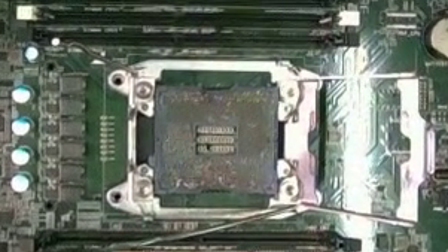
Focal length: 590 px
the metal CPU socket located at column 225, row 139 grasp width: 2.3 inches
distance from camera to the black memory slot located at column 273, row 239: 11.1 inches
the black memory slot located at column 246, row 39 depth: 11.2 inches
